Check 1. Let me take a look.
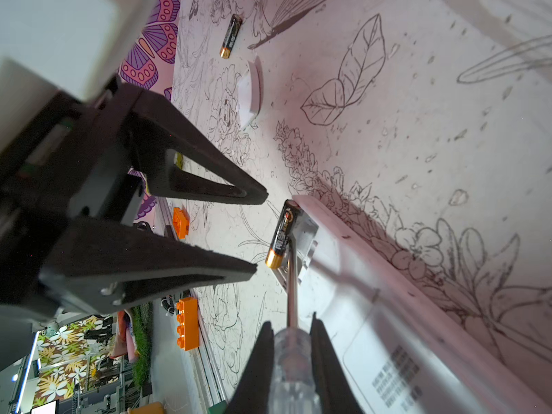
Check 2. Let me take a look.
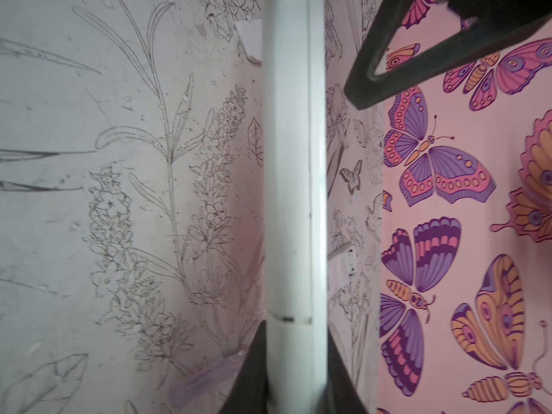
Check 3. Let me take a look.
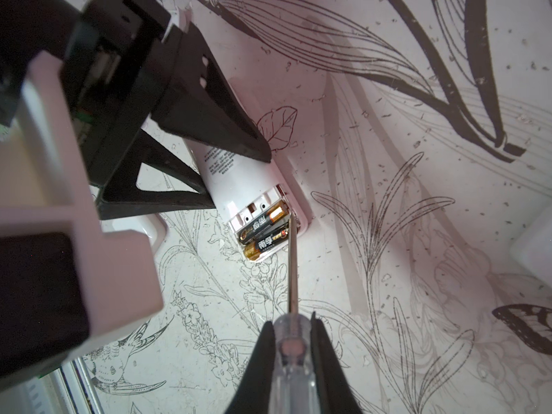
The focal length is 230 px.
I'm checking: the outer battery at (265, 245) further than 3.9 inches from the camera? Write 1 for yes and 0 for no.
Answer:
1
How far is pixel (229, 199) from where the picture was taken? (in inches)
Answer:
6.7
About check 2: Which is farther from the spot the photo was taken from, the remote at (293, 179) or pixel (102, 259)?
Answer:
pixel (102, 259)
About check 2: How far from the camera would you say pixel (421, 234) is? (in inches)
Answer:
20.4
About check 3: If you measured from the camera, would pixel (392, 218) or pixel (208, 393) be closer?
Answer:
pixel (392, 218)
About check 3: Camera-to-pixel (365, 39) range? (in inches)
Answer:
5.6
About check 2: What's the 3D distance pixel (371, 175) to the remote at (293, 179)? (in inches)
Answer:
19.6
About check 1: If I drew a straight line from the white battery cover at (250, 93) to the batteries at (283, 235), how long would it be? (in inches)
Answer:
5.3
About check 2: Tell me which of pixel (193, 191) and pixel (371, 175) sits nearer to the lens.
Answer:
pixel (193, 191)
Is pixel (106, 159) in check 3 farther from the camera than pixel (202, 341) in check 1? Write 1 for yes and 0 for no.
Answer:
0
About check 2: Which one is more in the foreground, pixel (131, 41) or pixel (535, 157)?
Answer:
pixel (131, 41)
